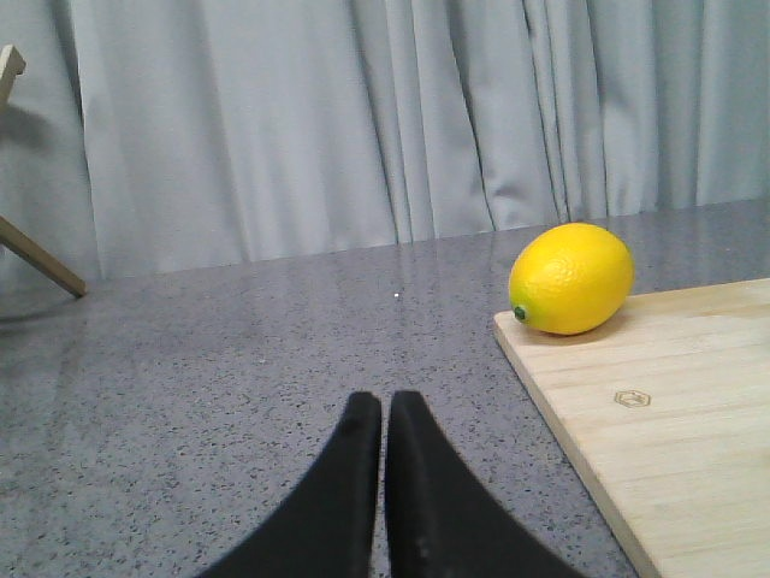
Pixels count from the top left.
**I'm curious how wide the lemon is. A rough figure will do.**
approximately 8 cm

